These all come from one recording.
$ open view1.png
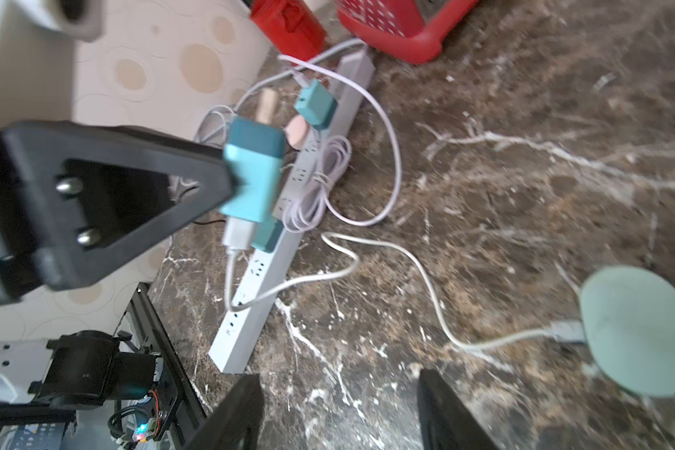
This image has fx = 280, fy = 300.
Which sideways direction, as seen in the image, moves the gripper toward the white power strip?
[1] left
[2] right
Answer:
1
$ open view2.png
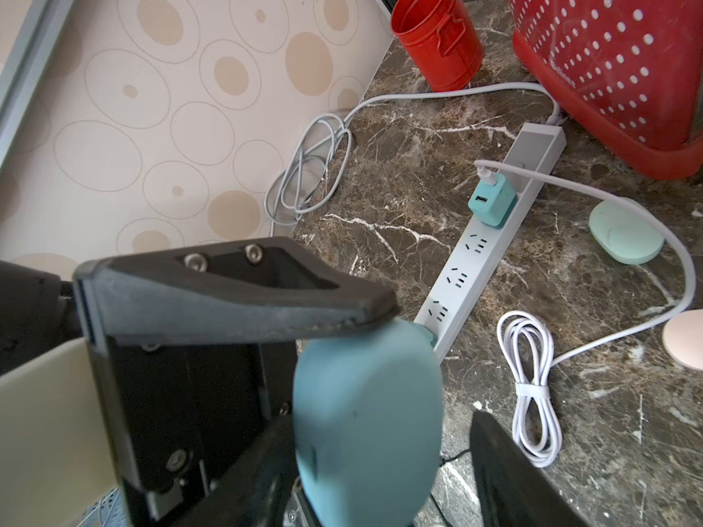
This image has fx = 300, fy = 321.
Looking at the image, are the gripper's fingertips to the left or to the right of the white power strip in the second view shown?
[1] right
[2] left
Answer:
2
